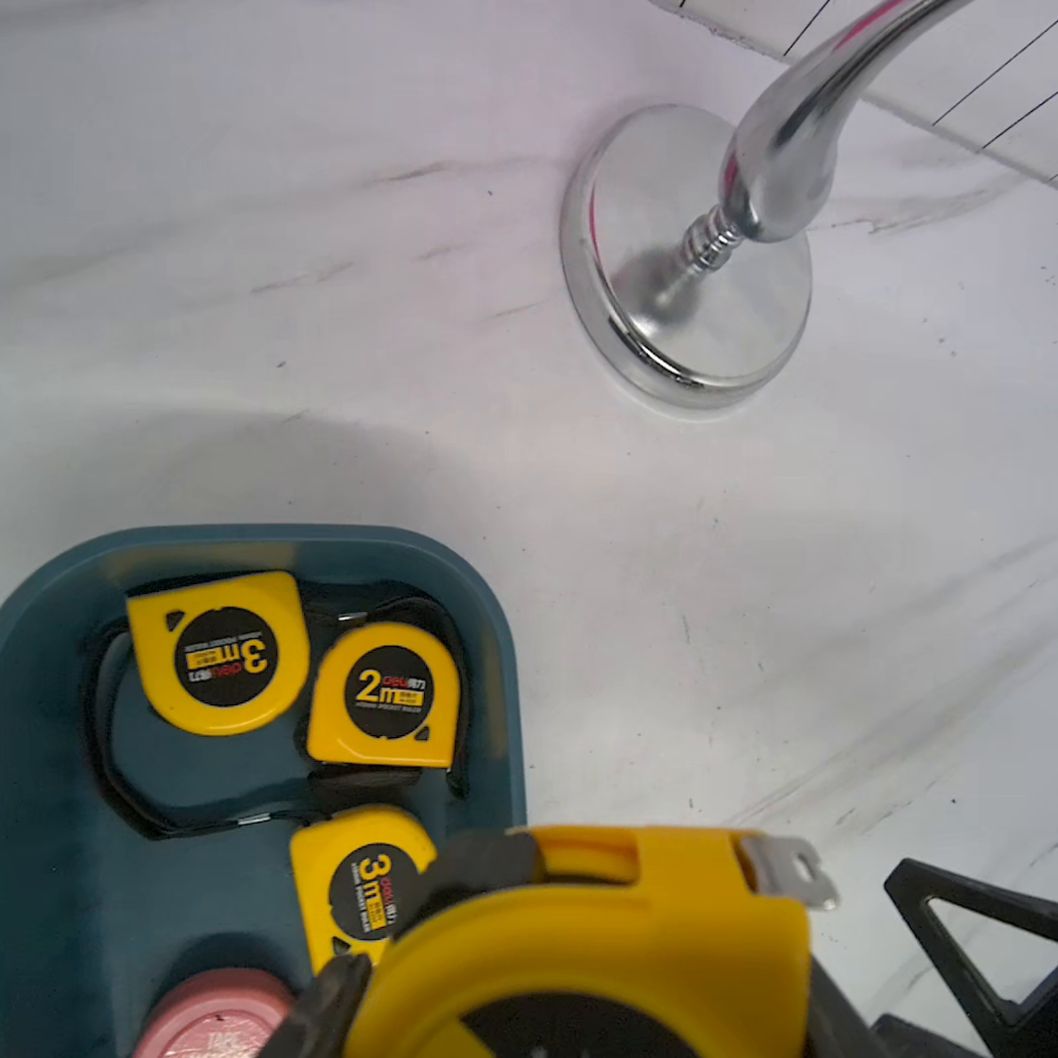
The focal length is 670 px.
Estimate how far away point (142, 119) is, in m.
0.269
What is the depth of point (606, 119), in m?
0.354
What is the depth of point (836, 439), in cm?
40.5
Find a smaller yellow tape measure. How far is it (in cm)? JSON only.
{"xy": [218, 635], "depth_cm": 24.4}
